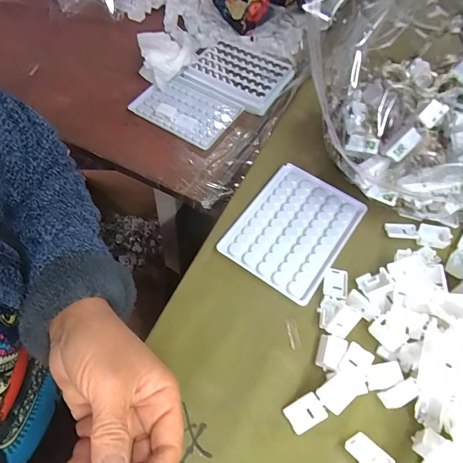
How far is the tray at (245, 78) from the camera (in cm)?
48.2
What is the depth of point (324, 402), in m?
0.251
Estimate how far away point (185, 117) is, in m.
0.461
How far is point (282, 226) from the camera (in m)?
0.328
